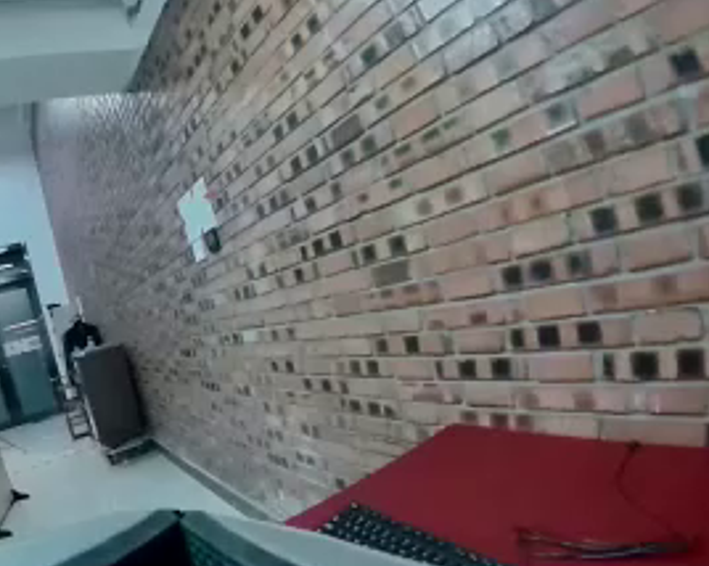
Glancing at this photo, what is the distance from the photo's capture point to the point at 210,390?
6.313ft

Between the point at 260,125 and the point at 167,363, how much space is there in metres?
1.74

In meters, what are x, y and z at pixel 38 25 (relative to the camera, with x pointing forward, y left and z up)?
(1.320, 1.341, 1.304)

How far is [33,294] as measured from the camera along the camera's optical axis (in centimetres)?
386.4

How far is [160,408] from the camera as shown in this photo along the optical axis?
8.778 feet

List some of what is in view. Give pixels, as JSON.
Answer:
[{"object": "red cloth", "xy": [657, 503]}]

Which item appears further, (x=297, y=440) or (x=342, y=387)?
(x=297, y=440)

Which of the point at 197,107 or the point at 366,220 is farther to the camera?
the point at 197,107

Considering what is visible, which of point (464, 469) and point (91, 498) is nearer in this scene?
point (464, 469)

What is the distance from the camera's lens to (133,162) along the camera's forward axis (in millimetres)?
2039

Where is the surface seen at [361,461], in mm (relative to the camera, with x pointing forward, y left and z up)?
(1224, -45, -547)

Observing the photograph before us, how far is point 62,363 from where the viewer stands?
3.91m

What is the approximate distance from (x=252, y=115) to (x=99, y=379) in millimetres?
2806

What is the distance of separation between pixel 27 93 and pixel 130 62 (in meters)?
0.58

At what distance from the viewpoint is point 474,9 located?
732 millimetres

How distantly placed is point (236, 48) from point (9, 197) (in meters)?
4.69

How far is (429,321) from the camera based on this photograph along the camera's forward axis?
3.199 ft

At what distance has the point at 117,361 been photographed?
3.00 metres
